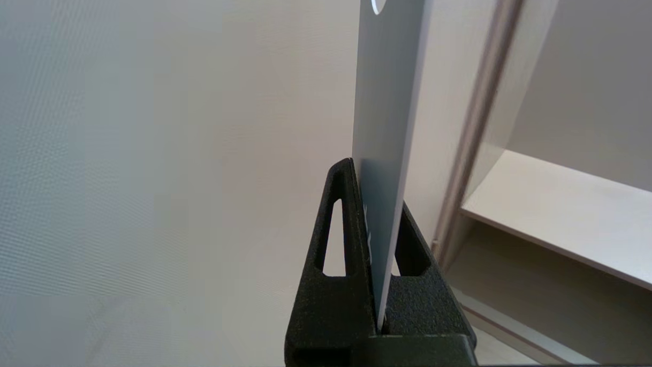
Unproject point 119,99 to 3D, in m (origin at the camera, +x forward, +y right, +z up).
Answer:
(0.170, -0.102, 0.041)

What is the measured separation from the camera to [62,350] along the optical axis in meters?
0.191

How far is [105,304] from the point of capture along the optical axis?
0.663ft

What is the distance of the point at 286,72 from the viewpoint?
258mm

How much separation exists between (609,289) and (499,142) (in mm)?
541

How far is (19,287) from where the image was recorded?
162 millimetres

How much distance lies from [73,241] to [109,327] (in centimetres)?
6.8

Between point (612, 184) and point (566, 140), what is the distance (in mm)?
175

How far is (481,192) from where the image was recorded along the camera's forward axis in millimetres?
994

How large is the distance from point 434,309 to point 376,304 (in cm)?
1.3

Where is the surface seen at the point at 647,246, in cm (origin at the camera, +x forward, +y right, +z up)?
(81.6, 76.0, -15.0)

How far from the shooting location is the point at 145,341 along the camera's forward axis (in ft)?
0.781

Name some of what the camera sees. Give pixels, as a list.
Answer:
- sign [386, 95]

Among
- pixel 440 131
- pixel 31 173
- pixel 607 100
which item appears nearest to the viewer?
pixel 31 173

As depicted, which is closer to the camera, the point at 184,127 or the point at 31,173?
the point at 31,173

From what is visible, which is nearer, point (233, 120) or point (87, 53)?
point (87, 53)

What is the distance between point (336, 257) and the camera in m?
0.434

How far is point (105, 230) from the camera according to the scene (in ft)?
0.613
